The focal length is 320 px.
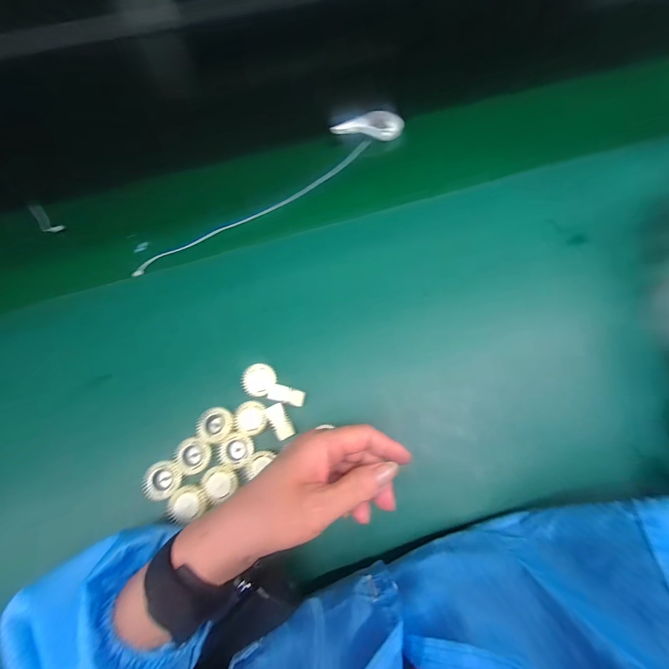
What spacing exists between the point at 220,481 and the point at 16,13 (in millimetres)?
1010

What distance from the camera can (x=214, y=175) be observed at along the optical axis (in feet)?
3.31

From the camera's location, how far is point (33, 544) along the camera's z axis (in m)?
0.48

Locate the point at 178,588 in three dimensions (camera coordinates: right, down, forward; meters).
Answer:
(-0.097, 0.157, 0.196)

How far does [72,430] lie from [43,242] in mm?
420

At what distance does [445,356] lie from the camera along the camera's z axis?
578 mm

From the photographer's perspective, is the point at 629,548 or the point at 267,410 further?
the point at 267,410

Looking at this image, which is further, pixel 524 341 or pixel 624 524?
pixel 524 341

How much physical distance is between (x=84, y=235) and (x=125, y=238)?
10.1cm

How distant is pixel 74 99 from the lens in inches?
29.72

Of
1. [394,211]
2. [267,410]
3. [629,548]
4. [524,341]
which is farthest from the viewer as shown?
[394,211]

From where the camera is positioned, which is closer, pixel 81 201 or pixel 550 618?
pixel 550 618

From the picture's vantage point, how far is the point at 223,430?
0.29m

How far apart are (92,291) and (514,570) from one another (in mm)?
800

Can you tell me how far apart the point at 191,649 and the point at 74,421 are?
0.56 metres

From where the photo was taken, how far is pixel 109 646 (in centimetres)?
19.2

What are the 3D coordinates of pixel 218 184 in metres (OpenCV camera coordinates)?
(-0.374, -0.482, 1.020)

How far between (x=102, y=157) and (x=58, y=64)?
18.5 centimetres

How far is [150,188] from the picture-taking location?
925 millimetres

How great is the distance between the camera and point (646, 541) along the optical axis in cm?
19.3

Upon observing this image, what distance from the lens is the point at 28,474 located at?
509 mm

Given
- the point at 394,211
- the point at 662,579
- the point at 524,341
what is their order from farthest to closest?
the point at 394,211 → the point at 524,341 → the point at 662,579

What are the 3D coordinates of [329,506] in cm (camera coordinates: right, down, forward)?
(-0.3, 10.8, 19.9)
